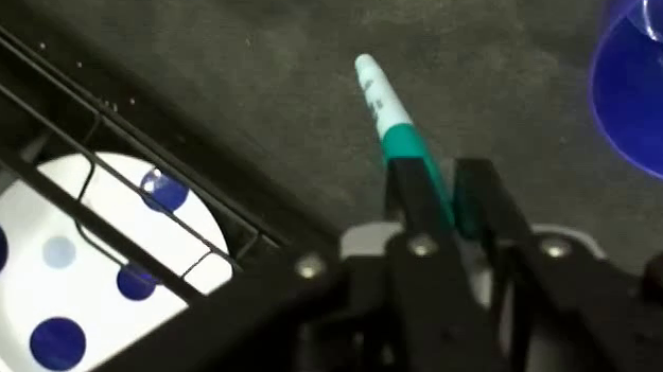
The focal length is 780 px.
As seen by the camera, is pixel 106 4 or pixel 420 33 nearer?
pixel 420 33

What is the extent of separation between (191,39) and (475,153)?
0.540 feet

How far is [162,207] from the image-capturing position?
412 mm

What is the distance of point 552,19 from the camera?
356 mm

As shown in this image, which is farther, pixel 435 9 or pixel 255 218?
pixel 255 218

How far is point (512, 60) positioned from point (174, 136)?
0.185 m

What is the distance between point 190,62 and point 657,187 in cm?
25.2

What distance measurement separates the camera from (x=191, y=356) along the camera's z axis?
0.325ft

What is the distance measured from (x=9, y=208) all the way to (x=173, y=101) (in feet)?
0.350

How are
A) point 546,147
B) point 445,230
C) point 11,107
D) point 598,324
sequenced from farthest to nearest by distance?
point 546,147 > point 11,107 > point 445,230 > point 598,324

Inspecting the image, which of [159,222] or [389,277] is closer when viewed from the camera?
[389,277]

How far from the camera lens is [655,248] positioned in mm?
414

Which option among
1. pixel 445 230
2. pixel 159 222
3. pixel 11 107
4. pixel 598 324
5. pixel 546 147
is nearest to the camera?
pixel 598 324

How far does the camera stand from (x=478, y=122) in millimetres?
398

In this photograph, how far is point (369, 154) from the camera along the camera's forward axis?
0.427 meters

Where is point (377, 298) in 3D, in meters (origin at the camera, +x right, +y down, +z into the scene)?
(0.007, 0.017, 0.123)

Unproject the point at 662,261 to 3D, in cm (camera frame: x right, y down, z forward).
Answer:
(5.2, 1.2, 12.6)

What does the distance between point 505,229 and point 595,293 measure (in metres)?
0.028

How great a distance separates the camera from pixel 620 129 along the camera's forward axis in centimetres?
28.3

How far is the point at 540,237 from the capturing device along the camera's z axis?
0.133 m

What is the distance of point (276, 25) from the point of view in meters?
0.398

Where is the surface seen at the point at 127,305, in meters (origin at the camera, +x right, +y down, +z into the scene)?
(-0.109, 0.064, 0.420)

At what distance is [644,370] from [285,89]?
339 mm
